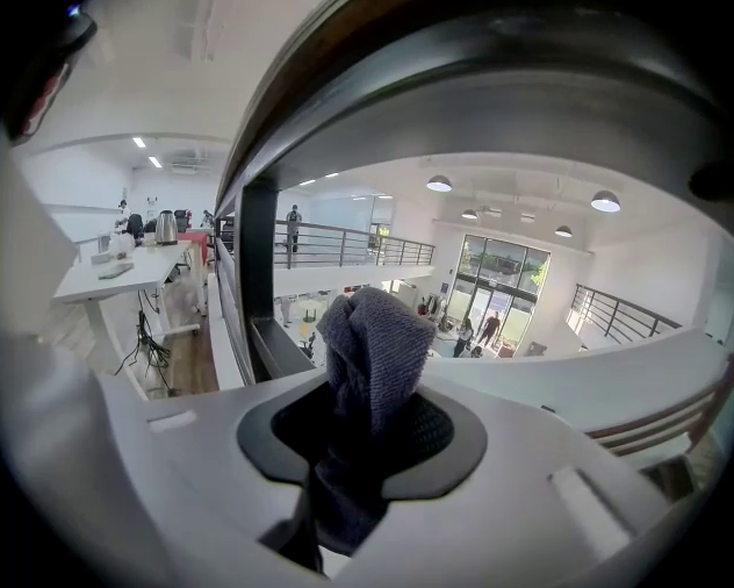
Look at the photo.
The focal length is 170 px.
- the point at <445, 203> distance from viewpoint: 6323 millimetres
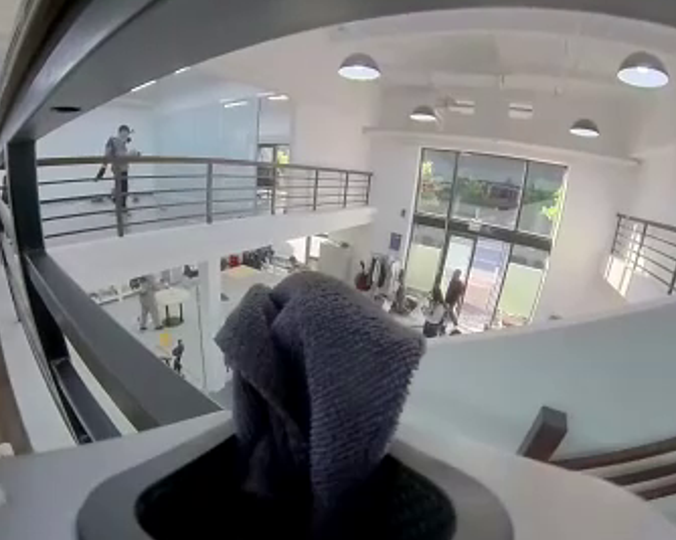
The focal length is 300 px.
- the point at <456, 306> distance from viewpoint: 7709 millimetres
